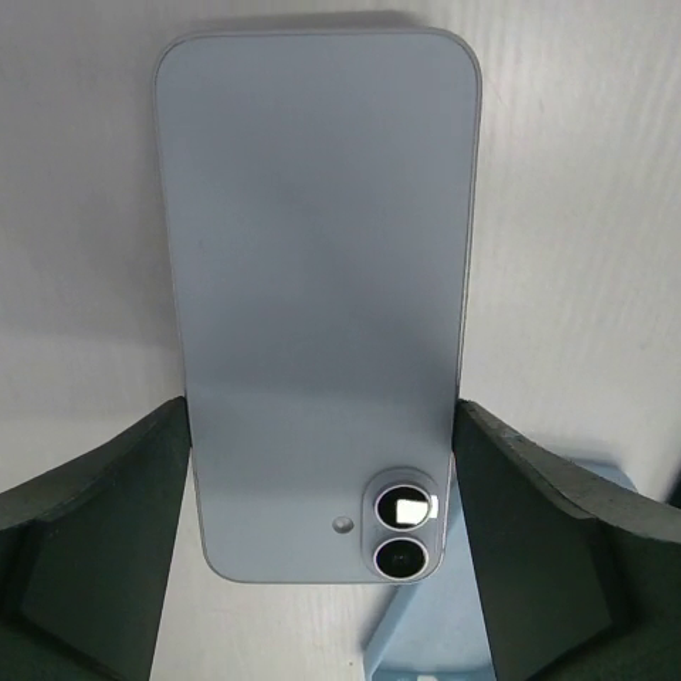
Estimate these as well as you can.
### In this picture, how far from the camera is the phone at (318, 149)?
12.1 cm

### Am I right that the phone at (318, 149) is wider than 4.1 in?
No

